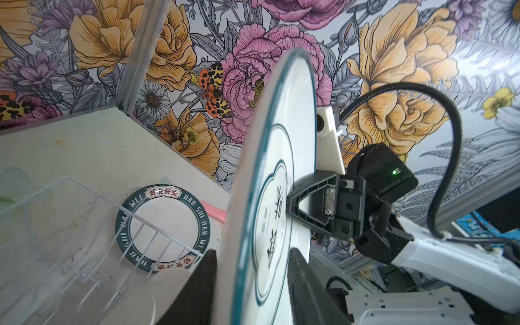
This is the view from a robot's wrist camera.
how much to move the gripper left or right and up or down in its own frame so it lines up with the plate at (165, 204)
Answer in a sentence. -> It's 20.9 centimeters to the left and 20.9 centimeters down in the gripper's frame.
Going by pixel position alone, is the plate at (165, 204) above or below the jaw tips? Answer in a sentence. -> The plate at (165, 204) appears above the jaw tips in the 2D image.
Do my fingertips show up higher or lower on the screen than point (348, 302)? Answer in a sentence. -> The fingertips are higher in the image.
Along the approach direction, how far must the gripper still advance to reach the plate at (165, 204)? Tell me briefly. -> 28.9 centimeters more.
